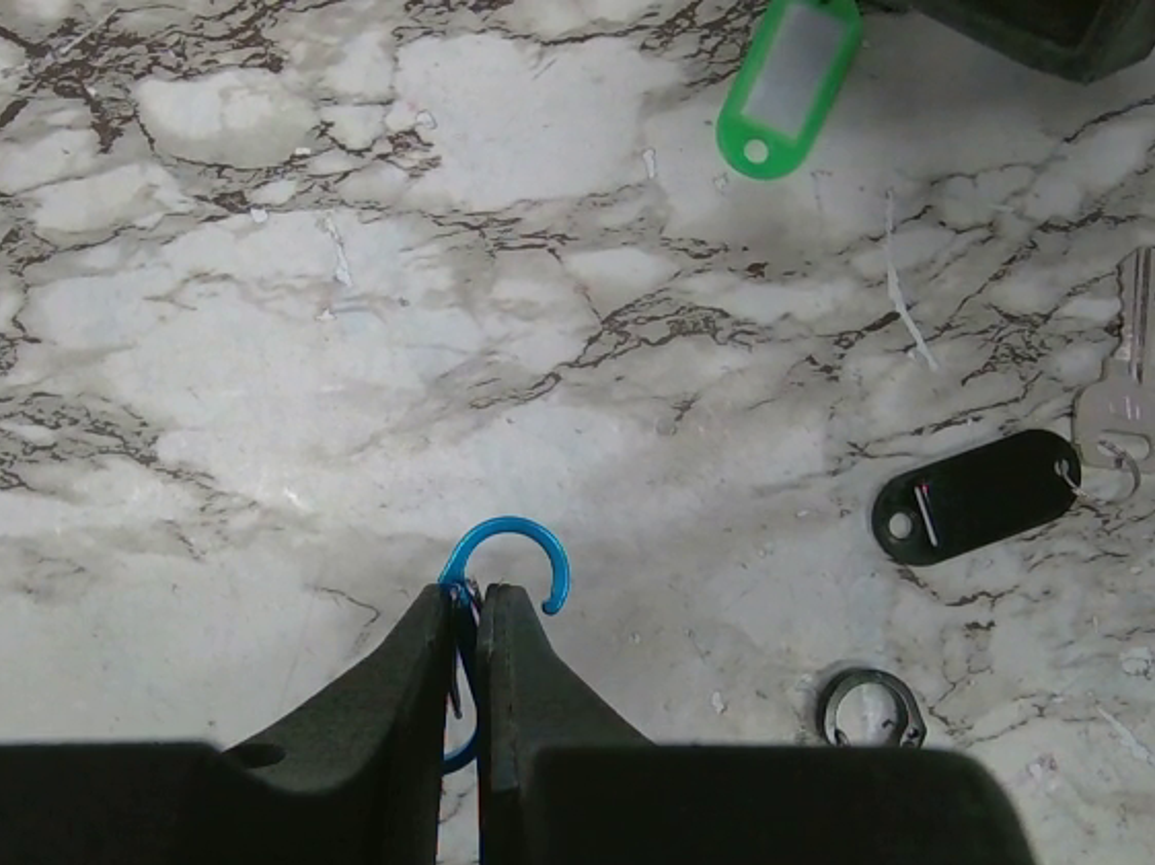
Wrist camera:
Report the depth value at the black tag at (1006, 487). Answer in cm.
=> 18.1 cm.
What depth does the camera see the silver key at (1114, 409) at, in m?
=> 0.186 m.
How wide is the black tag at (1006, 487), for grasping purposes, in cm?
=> 2.0 cm.
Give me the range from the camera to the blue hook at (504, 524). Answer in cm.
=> 18.0 cm.
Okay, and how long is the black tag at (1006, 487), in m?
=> 0.049 m.
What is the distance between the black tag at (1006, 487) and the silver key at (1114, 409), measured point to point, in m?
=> 0.034 m.
